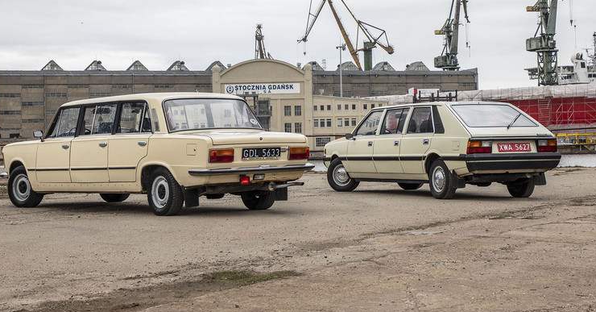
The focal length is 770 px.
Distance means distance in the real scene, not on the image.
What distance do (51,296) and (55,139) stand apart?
6938 millimetres

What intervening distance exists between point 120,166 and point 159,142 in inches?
31.9

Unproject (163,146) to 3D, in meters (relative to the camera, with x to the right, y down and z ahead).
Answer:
(-1.68, -0.12, 9.59)

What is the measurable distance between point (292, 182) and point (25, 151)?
4325mm

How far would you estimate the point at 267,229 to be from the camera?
809 cm

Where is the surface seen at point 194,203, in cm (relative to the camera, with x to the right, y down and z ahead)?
(-129, 59, 953)

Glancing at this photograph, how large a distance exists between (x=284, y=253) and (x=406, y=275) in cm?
144

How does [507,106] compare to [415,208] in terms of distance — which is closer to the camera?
[415,208]

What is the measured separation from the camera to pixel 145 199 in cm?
1311

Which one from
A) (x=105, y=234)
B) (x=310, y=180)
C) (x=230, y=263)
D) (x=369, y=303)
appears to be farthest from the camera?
(x=310, y=180)

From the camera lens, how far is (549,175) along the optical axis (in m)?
18.3

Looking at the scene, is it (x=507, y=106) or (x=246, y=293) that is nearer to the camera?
(x=246, y=293)

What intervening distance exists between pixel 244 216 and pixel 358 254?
3.61m

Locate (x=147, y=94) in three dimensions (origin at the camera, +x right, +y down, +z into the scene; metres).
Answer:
(-2.00, -0.81, 10.18)

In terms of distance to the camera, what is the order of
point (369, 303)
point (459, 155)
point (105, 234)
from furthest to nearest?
point (459, 155), point (105, 234), point (369, 303)

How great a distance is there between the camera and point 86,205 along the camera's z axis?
39.5 feet

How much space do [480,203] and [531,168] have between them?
1.05m

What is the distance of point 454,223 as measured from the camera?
8.37m

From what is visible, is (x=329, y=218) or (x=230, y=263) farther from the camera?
(x=329, y=218)

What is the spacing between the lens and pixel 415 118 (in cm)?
1266

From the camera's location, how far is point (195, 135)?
9.35m

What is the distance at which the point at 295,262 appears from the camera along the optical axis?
578 centimetres

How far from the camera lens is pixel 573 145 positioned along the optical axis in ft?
236
